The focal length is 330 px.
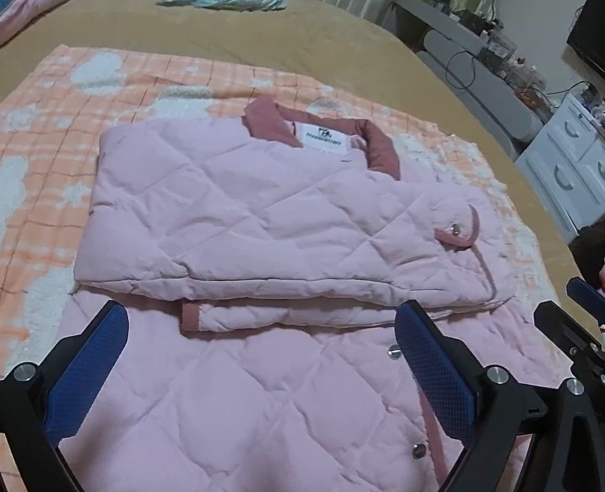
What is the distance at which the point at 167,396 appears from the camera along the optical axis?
0.185m

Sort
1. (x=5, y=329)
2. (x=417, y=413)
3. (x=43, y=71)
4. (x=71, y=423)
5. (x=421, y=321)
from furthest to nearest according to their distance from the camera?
(x=43, y=71), (x=417, y=413), (x=5, y=329), (x=421, y=321), (x=71, y=423)

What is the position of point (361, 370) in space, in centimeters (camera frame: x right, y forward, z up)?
(5.2, 25.8, -10.5)

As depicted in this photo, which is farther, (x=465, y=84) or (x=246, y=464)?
(x=465, y=84)

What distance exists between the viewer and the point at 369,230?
0.299 m

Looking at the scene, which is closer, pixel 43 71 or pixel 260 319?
pixel 260 319

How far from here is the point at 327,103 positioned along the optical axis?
54.3 centimetres

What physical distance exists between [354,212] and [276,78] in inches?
14.96

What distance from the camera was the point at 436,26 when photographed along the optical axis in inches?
70.85

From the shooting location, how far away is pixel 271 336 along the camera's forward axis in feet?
0.805

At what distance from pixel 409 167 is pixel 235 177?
321 mm

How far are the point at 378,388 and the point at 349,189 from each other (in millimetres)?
185

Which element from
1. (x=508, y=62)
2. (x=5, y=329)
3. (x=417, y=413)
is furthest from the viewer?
(x=508, y=62)

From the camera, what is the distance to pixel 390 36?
132.7 centimetres

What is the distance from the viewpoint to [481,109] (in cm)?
153.6

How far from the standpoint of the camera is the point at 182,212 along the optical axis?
0.236 metres

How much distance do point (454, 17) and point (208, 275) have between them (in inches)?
109.99

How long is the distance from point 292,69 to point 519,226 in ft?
1.929

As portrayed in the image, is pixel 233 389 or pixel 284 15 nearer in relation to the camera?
pixel 233 389

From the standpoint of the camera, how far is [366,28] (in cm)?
120.2

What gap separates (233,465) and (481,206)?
1.515 ft

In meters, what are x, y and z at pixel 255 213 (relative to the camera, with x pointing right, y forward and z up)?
(-0.037, 0.256, 0.026)

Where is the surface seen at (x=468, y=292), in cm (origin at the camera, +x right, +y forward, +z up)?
(18.2, 32.0, -5.3)
